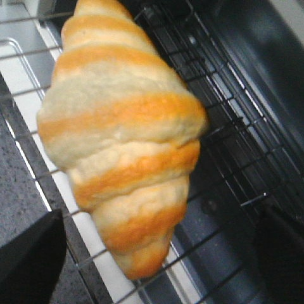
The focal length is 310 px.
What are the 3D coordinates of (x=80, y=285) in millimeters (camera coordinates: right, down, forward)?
(-46, 86, 206)

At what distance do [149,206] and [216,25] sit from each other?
215 mm

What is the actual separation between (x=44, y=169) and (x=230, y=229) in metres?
0.14

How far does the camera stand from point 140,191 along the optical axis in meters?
0.13

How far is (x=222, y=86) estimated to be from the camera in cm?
28.2

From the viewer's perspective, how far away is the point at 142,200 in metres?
0.13

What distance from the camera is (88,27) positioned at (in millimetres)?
150

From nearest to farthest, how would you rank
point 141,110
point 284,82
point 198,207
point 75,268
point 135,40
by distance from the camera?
point 141,110, point 135,40, point 75,268, point 198,207, point 284,82

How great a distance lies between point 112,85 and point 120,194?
45 millimetres

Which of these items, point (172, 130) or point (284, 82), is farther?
point (284, 82)

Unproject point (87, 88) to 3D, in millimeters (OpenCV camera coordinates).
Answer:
(-27, -26, 130)

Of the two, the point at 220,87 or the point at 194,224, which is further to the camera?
the point at 220,87

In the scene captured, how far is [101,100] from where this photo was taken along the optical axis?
0.13 m

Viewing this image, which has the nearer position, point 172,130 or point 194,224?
point 172,130

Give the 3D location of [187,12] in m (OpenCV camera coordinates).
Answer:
(0.032, -0.128, 0.283)

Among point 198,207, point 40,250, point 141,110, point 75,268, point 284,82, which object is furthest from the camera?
point 284,82

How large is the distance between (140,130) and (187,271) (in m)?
0.11

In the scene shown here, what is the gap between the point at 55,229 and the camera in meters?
0.10

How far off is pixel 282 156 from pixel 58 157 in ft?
0.70

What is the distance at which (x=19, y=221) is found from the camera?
0.21 meters

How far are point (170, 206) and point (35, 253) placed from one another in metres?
0.06

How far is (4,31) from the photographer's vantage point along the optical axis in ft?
0.69

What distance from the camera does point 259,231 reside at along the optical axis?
0.11 meters
